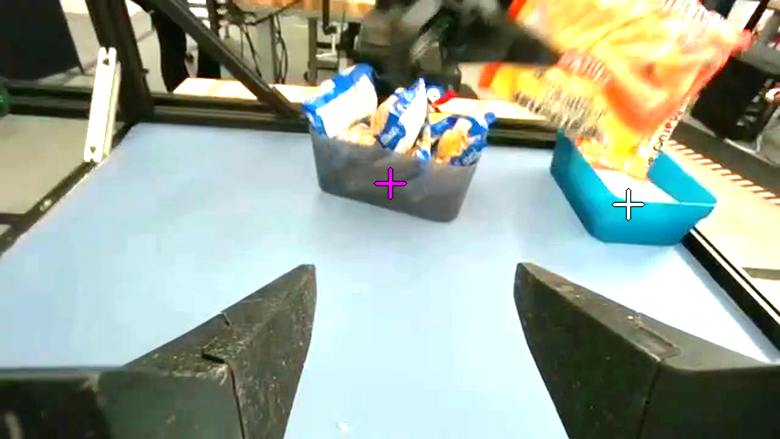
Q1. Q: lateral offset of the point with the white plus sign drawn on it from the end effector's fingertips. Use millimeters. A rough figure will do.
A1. right by 246 millimeters

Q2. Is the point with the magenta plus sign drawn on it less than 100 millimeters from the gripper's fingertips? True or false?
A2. false

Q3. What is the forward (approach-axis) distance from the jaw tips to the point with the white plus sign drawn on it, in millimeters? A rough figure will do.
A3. 304 millimeters

